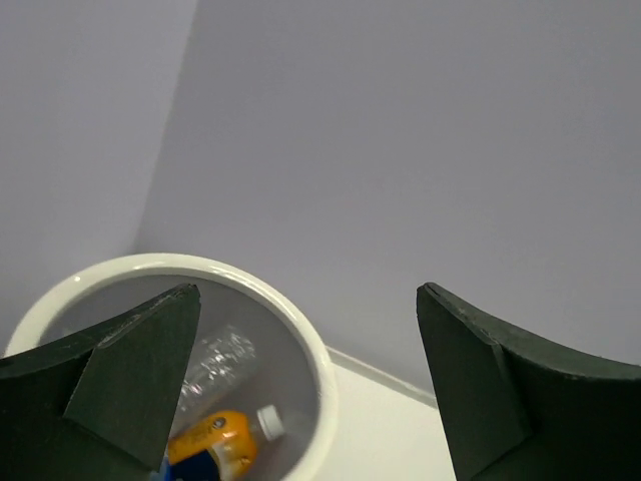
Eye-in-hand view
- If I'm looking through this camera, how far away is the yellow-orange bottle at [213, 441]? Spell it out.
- Thirty-six centimetres
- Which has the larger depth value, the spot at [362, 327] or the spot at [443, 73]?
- The spot at [362, 327]
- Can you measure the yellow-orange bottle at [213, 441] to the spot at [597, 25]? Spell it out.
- Sixty-six centimetres
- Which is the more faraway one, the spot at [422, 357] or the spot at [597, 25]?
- The spot at [422, 357]
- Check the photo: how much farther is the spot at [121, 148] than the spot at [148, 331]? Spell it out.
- Forty-two centimetres
